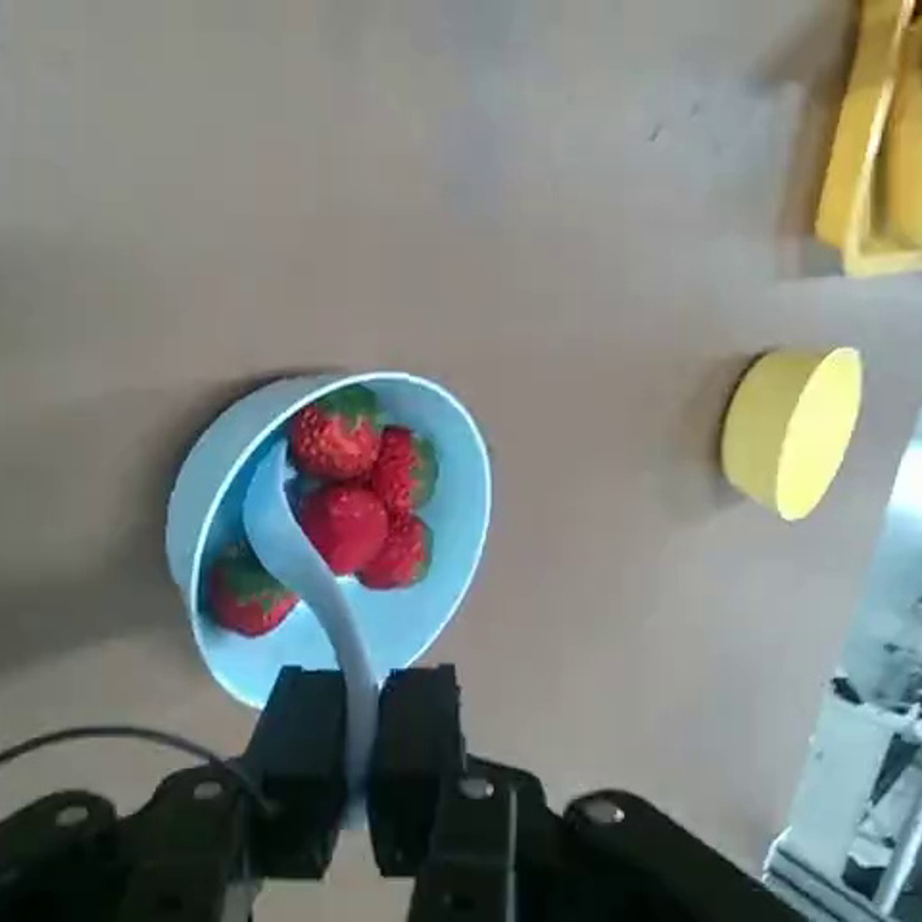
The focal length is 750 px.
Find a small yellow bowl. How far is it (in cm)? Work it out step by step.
Location: (790, 421)
Opposite edges: (760, 502), (814, 354)
Span in pixels = √((814 - 760)² + (502 - 354)²) = 158 px
Real span ≈ 9.8 cm
Distance from the camera = focal length × real span / span in pixels = 750 × 9.8 / 158 = 46.5 cm
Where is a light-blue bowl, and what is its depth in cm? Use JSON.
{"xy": [402, 623], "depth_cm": 28.4}
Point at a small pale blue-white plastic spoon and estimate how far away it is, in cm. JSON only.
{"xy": [266, 508], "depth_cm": 21.0}
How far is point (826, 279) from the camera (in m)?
0.532
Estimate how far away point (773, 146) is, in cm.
42.8
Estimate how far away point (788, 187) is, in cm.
45.5
